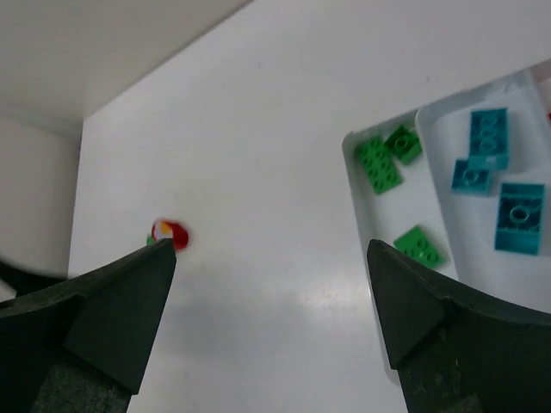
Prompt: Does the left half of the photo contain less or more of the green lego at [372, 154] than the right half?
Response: Less

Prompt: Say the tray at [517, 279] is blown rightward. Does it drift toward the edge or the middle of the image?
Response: The edge

